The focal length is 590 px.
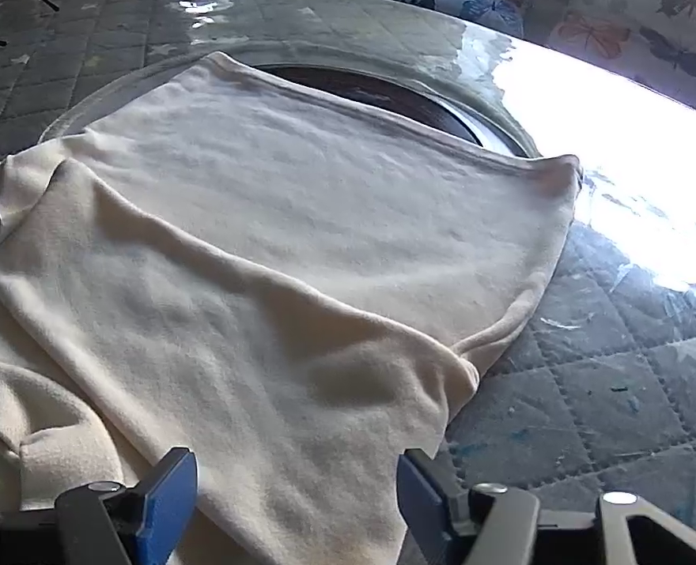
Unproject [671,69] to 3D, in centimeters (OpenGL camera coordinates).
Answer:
(96.4, 63.5, -146.7)

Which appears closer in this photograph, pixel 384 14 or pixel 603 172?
pixel 603 172

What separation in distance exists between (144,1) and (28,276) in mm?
474

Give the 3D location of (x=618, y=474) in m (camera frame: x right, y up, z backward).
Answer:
(0.108, -0.073, -0.205)

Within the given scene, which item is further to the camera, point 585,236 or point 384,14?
point 384,14

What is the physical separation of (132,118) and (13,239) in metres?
0.14

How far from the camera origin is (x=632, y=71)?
1.52 meters

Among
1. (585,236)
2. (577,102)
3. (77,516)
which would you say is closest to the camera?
(77,516)

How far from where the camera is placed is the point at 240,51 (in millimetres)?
464

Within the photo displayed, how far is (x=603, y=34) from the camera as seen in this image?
154.1cm

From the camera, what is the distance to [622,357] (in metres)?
0.25

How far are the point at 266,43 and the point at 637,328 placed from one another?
15.01 inches

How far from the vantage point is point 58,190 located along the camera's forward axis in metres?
0.26

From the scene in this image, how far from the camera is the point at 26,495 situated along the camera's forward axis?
153mm

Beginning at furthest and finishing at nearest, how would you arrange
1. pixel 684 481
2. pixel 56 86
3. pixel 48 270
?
pixel 56 86
pixel 48 270
pixel 684 481

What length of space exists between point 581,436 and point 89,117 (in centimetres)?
35.5

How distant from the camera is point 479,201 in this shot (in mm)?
330

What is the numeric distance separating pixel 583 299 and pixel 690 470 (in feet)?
0.33

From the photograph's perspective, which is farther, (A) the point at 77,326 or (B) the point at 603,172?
(B) the point at 603,172

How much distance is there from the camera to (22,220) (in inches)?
9.82

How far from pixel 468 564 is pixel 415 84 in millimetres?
429

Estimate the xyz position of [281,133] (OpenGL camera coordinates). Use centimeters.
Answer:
(-4.1, 9.5, -36.4)

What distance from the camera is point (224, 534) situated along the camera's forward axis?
16.2 centimetres
